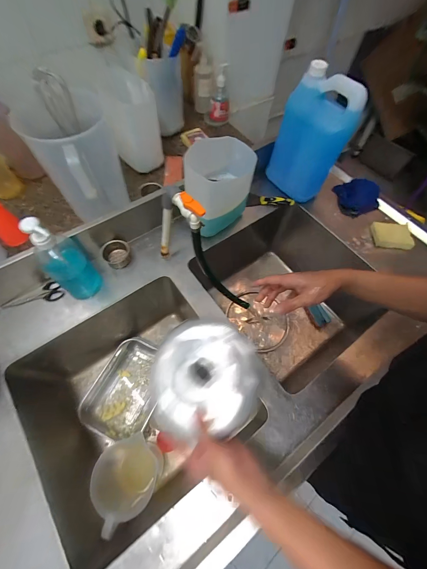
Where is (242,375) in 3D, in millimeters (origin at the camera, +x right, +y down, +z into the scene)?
(51, 162, 411)

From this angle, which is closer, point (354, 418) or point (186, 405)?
point (186, 405)

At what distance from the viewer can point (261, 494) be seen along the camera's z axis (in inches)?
13.02

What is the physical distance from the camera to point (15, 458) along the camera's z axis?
0.47 m

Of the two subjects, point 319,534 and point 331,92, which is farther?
point 331,92

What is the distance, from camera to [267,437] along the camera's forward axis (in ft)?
1.64

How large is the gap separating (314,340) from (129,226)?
76.8 cm

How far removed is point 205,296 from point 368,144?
6.594 feet

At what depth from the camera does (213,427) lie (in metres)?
0.38

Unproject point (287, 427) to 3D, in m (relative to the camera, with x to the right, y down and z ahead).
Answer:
(0.162, 0.317, 0.510)

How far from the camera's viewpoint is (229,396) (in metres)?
0.41

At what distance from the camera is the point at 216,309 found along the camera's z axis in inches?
24.76

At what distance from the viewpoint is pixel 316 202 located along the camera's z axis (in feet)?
2.65

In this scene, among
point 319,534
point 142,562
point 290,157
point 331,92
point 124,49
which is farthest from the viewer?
point 124,49

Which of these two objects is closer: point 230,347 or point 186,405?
point 186,405

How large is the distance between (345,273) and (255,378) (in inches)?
9.64

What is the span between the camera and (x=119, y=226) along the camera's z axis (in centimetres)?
70.8

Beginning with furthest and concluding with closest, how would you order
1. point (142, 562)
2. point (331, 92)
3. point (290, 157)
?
1. point (290, 157)
2. point (331, 92)
3. point (142, 562)

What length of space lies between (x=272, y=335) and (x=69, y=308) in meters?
0.68

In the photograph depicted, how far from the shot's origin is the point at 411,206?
1.50 metres

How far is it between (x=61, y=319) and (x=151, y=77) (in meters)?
0.82

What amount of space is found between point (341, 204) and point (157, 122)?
0.69m

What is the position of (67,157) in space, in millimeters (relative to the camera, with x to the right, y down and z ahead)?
(-309, -267, 503)
